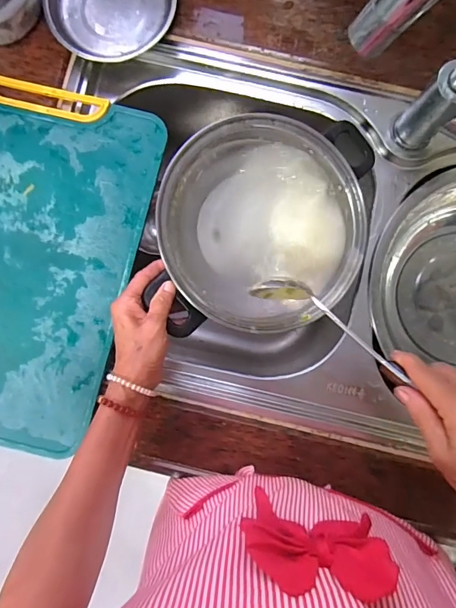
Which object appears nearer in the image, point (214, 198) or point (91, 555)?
point (91, 555)

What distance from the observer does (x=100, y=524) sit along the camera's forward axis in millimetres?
356

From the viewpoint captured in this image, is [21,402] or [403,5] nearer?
[403,5]

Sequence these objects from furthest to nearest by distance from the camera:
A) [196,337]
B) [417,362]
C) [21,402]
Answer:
[196,337] > [21,402] > [417,362]

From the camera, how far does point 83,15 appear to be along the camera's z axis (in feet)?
1.52

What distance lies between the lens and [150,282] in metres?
0.41

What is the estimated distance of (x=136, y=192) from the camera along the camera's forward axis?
454 mm

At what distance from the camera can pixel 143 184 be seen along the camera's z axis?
0.45m

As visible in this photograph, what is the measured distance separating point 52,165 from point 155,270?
0.18 m

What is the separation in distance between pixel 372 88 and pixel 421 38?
6.8 cm

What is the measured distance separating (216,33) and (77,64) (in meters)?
0.17

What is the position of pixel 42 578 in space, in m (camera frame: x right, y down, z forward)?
(-0.140, 0.207, 0.316)

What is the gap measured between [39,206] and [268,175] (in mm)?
269

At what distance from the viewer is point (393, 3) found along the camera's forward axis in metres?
0.19

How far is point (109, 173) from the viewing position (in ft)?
1.49

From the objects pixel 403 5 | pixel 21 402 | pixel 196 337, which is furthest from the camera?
pixel 196 337

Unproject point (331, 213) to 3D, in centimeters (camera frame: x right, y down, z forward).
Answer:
(12.8, -11.2, 47.6)

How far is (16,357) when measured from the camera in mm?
451

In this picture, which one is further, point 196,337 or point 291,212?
point 196,337

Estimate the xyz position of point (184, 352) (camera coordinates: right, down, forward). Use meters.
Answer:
(-0.072, 0.080, 0.668)

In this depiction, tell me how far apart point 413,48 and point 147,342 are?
436 mm

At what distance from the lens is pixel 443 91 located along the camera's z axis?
362mm

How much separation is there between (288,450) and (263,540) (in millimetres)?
212
